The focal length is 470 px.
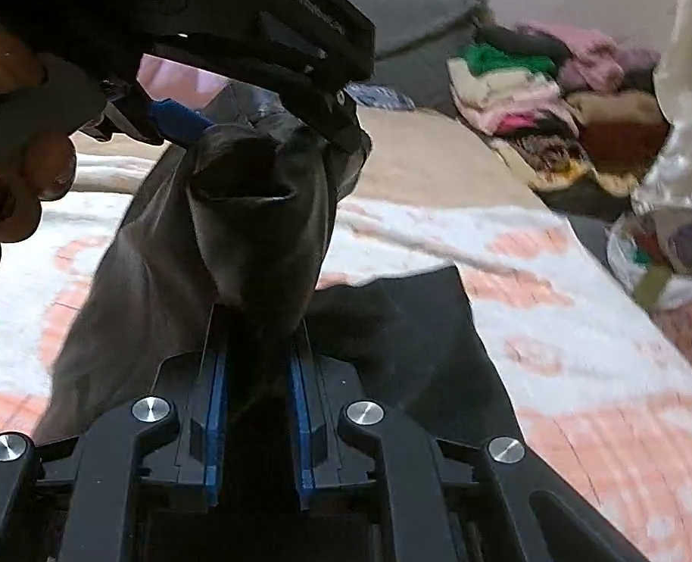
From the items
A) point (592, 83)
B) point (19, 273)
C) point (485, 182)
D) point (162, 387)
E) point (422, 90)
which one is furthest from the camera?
point (422, 90)

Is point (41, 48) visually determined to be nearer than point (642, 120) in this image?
Yes

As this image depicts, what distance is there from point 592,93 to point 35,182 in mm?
1794

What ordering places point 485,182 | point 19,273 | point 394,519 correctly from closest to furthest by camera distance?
point 394,519
point 19,273
point 485,182

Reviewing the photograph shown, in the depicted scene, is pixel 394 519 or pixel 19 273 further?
pixel 19 273

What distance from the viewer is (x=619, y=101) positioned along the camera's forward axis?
1.426m

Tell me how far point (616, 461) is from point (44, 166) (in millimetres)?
381

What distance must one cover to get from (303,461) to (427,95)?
2.030 m

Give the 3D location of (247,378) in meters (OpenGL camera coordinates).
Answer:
(-0.023, -0.024, -0.111)

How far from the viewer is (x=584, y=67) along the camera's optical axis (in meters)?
1.419

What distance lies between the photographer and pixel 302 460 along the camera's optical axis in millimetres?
75

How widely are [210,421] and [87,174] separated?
60.1cm

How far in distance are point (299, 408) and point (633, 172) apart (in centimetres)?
183.0

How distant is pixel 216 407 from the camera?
0.083 metres

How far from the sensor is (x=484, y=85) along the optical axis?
1542 millimetres

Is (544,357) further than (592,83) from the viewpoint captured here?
No

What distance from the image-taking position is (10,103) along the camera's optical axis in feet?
0.266

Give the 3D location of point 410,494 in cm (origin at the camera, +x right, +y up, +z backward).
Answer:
(1.1, -3.2, -6.4)

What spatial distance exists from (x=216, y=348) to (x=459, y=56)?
206.7 cm

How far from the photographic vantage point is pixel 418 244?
588 millimetres

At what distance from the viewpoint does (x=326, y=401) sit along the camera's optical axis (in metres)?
0.090

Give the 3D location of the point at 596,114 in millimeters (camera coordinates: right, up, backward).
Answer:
(931, 541, -1430)

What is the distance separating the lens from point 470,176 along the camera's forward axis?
97.5 cm
